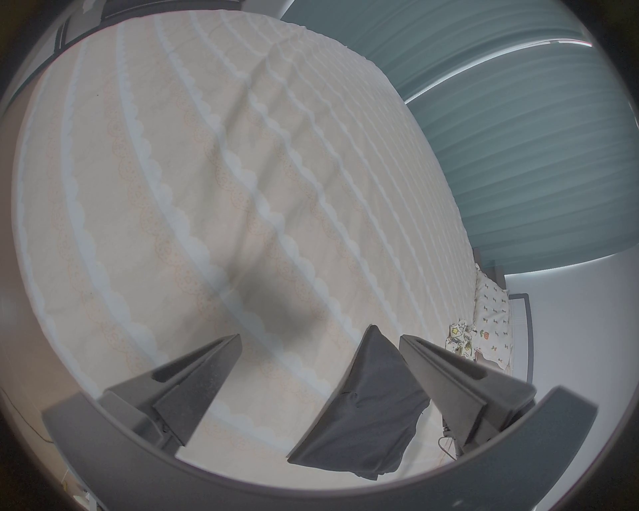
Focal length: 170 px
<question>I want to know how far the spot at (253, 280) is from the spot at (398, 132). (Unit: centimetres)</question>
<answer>Best guess: 63.7 cm.</answer>
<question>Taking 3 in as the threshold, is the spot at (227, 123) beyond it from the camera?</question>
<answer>Yes</answer>
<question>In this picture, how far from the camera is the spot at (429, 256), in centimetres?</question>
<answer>Its depth is about 40.7 cm.</answer>
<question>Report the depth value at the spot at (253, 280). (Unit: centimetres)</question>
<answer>Maybe 14.4 cm.</answer>
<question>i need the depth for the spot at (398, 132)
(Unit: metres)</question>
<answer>It's 0.472 m away.</answer>
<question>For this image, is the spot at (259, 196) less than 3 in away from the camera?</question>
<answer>No</answer>
